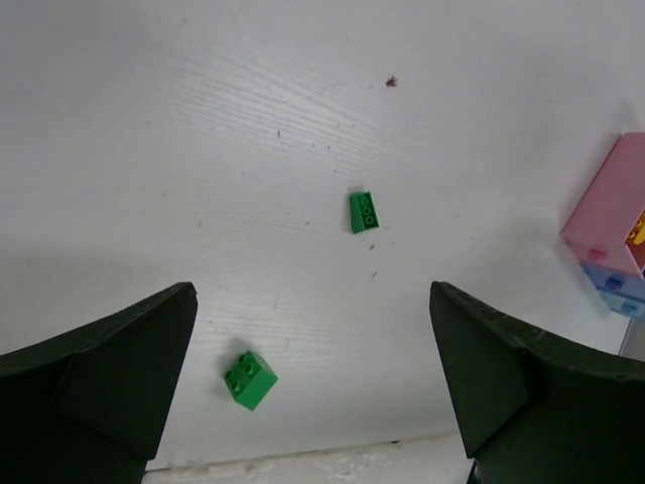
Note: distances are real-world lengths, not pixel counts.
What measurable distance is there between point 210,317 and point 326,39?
22.6 cm

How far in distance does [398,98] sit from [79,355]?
0.316 meters

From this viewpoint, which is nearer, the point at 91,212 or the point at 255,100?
the point at 91,212

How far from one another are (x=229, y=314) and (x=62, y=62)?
19.4 centimetres

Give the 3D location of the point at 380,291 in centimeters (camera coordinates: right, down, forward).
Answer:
(5.2, 4.2, 37.5)

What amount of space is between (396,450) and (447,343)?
366 millimetres

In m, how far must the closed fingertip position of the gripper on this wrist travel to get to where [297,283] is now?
0.181

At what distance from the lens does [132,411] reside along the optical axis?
0.340 ft

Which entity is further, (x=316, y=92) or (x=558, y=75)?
(x=558, y=75)

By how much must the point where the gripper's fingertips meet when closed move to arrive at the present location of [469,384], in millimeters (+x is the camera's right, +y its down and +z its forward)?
(46, 22, -39)

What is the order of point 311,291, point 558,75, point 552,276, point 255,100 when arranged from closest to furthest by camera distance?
1. point 255,100
2. point 311,291
3. point 558,75
4. point 552,276

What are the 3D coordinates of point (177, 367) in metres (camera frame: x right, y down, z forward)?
(-0.051, 0.041, 0.135)

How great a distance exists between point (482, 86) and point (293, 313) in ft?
0.917

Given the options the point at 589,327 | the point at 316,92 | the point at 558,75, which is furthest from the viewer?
the point at 589,327

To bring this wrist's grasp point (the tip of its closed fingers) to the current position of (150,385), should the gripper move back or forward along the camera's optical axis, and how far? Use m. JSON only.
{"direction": "back", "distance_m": 0.036}

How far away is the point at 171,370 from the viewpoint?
129 millimetres

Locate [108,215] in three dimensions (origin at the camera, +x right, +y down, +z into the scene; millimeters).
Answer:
(-139, -21, 251)

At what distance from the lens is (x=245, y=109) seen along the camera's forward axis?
0.277 m

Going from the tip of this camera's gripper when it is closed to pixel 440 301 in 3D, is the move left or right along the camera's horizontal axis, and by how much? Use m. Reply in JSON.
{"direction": "right", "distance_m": 0.046}

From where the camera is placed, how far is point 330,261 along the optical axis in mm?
340

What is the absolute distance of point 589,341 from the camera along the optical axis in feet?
1.969

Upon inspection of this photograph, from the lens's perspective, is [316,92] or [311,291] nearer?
[316,92]

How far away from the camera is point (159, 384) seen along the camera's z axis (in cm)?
11.9

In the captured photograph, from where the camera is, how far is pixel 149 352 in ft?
0.372

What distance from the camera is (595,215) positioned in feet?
1.568

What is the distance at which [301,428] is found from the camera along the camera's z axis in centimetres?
36.7

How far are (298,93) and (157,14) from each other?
103mm
